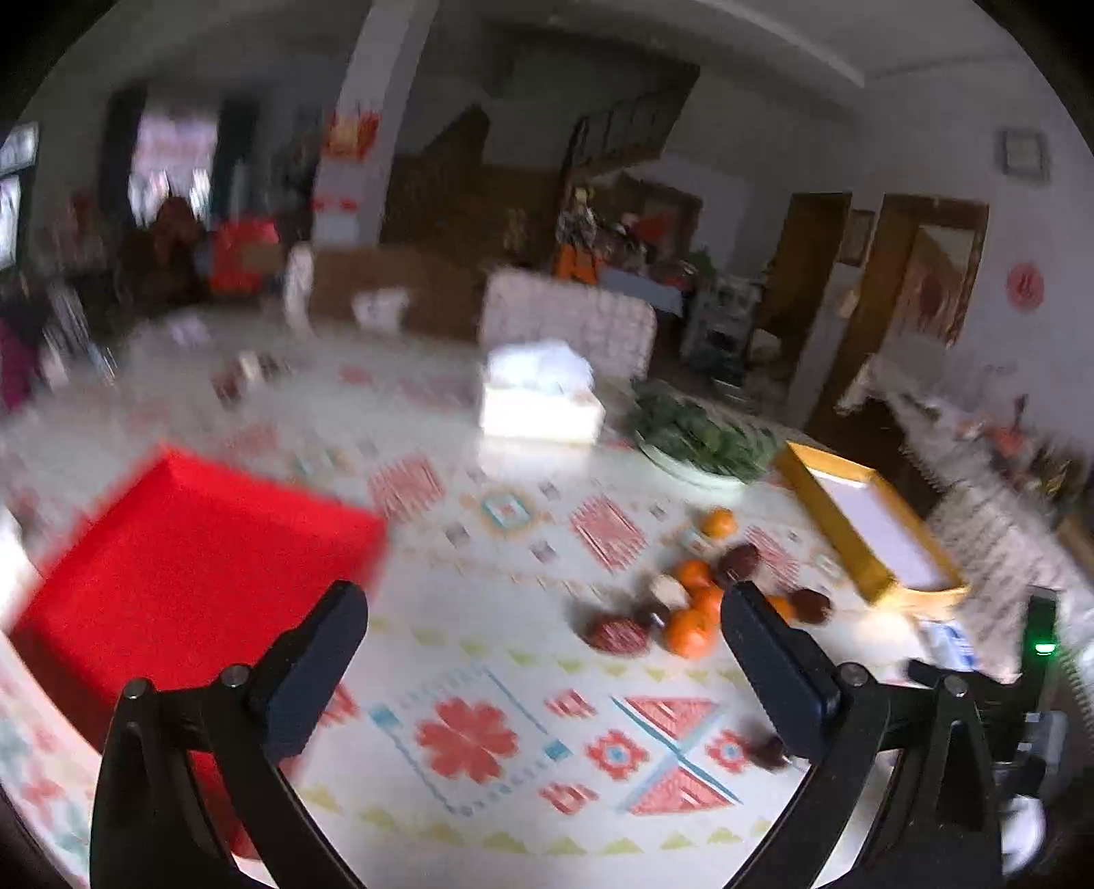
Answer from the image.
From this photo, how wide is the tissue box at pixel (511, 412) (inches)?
approximately 2.1 in

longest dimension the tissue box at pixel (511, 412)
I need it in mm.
approximately 139 mm

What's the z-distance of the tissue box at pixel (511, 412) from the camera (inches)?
approximately 17.3 in

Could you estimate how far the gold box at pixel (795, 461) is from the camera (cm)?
approximately 53.5 cm

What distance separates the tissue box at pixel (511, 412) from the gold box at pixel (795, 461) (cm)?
approximately 41.5 cm

